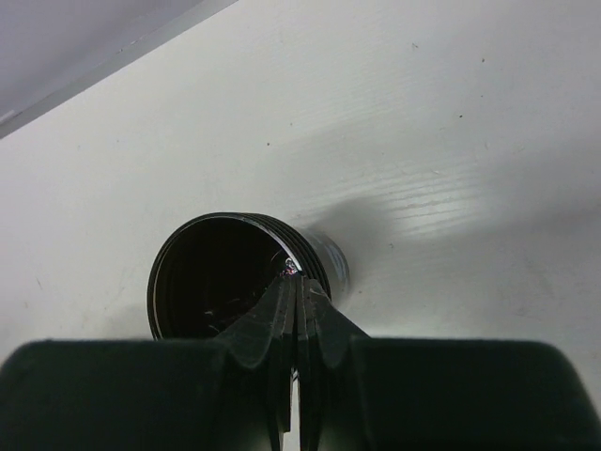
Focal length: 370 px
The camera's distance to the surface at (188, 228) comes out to 7.7 inches.
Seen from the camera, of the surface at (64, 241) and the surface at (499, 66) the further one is the surface at (64, 241).
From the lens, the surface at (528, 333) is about 8.5 inches away.
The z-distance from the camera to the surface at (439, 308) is 9.3 inches.
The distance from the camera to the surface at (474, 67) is 8.7 inches.
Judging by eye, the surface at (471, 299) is 9.0 inches from the camera.
